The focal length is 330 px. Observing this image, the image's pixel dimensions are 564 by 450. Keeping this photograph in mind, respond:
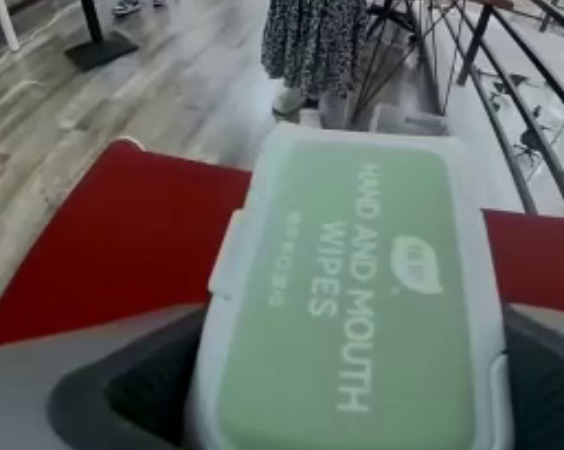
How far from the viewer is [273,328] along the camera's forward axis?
0.283 ft

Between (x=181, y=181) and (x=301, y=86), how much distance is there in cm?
115.0

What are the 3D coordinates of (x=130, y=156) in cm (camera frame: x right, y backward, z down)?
(-16.9, -35.5, -6.9)

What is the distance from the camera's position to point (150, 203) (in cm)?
32.2

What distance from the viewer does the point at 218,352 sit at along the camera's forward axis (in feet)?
0.28

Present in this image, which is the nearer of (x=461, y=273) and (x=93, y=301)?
(x=461, y=273)

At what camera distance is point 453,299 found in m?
0.08

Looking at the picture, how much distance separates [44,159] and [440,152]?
173.3 cm

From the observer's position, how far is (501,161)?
1.23m

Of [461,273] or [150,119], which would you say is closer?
[461,273]

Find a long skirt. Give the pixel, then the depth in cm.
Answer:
(312,29), 110.7 cm

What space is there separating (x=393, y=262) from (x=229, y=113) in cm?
163.8

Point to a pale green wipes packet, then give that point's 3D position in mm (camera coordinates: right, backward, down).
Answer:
[347, 297], at (17, -87, 19)

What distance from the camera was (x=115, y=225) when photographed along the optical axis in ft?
1.00

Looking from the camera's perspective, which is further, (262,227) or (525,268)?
(525,268)

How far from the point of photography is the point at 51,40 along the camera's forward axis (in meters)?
2.03

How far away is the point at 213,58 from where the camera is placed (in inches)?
75.03

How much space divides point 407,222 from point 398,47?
8.082ft

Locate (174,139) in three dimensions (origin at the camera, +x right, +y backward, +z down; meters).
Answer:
(-0.502, -1.480, -0.375)
